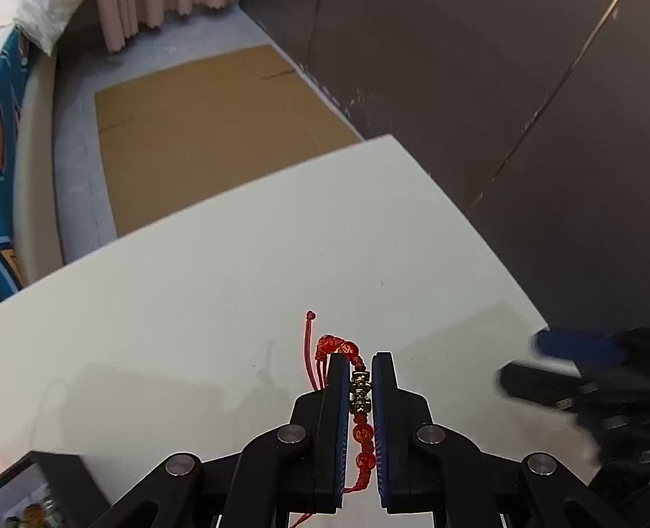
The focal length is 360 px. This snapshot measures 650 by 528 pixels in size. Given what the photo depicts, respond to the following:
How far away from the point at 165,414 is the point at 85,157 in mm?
939

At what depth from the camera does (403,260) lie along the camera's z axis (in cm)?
26.9

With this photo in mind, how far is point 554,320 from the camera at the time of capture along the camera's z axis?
0.631 metres

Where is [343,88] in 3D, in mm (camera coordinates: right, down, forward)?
(46, -509, 958)

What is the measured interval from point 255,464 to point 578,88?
2.042 feet

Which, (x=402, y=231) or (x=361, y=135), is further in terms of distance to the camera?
(x=361, y=135)

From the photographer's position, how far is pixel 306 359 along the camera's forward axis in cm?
22.4

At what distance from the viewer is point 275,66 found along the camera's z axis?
3.645 ft

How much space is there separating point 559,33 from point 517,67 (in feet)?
0.355

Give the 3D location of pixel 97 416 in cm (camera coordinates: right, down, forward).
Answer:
(-14.8, 9.5, 18.1)

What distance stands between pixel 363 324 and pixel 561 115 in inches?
20.08

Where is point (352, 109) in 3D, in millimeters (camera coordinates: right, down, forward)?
(73, -445, 968)

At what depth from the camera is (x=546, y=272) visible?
613 millimetres

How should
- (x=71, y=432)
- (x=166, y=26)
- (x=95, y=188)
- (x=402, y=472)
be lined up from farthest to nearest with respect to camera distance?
(x=166, y=26), (x=95, y=188), (x=71, y=432), (x=402, y=472)

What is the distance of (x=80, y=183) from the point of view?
0.780 metres

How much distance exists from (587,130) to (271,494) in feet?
2.036

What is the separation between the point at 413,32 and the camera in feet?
2.150

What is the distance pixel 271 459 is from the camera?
71 mm

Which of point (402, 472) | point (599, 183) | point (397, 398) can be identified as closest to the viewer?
point (402, 472)

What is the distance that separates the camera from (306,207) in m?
0.280

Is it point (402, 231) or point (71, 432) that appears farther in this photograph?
point (402, 231)

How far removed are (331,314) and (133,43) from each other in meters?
1.493

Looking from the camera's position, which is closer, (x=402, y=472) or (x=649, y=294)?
(x=402, y=472)
